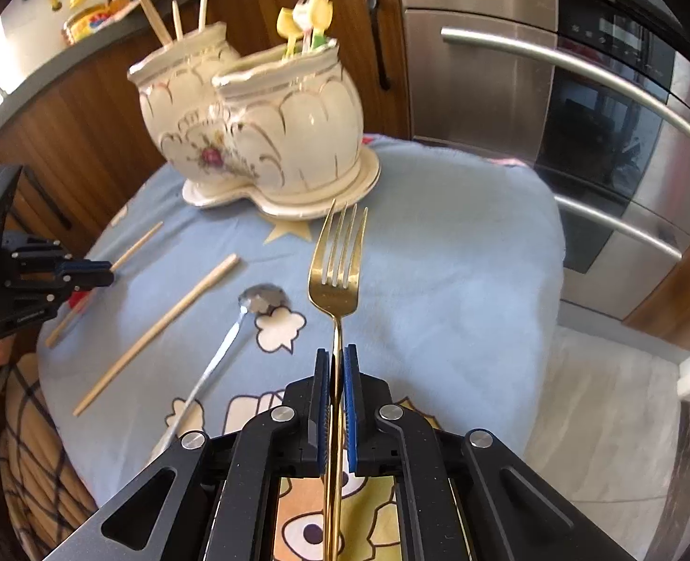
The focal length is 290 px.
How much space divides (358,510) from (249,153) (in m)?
0.193

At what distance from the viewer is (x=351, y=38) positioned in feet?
1.004

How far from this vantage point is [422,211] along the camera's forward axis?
0.195 meters

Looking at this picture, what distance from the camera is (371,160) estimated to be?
20.4 centimetres

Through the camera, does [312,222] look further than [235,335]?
Yes

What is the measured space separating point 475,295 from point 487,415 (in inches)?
2.64

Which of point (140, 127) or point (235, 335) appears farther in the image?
point (140, 127)

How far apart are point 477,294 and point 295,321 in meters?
0.106

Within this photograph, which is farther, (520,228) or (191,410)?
(520,228)

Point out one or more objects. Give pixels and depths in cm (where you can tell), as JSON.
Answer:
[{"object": "flower motif", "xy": [212, 158], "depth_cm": 17.8}, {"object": "stainless steel oven", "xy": [611, 130]}, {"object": "long silver metal spoon", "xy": [225, 347], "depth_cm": 15.9}, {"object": "gold metal fork", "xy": [338, 262]}]

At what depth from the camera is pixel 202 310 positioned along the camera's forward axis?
177 millimetres

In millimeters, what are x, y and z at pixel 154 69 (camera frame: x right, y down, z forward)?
(-123, -139, 120)

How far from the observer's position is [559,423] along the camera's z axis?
477 mm

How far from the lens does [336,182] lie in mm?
182

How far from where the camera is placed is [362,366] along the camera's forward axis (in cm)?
14.1

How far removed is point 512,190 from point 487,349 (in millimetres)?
135

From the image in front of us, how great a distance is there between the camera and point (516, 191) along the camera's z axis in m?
0.193

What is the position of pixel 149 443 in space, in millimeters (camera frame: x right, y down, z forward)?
(-118, 99, 125)
